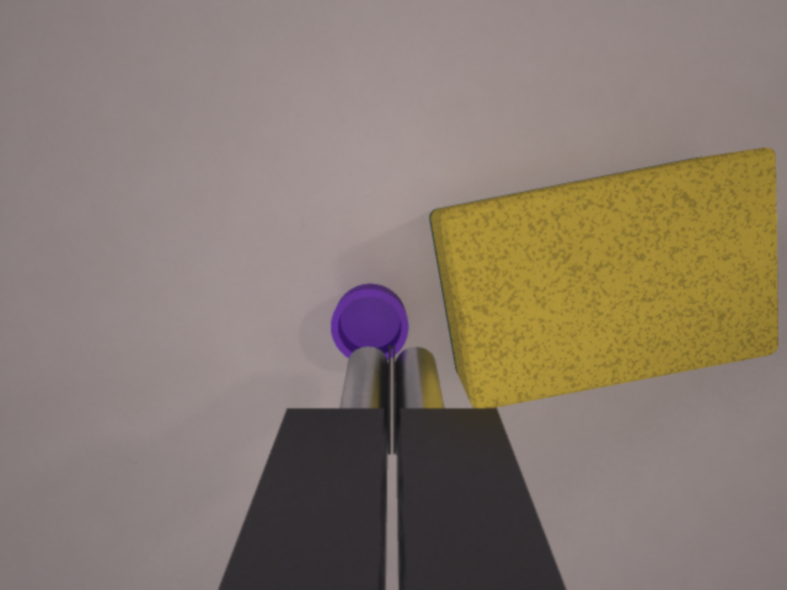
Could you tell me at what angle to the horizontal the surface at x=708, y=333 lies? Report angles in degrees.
0
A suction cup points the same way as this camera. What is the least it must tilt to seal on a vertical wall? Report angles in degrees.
78
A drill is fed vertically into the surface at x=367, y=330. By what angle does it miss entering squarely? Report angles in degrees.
0
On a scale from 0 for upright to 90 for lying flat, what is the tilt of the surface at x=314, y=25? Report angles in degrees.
90
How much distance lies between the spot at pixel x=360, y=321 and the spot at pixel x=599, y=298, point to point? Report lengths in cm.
9
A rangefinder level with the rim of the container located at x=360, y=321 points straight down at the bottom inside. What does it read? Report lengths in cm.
1
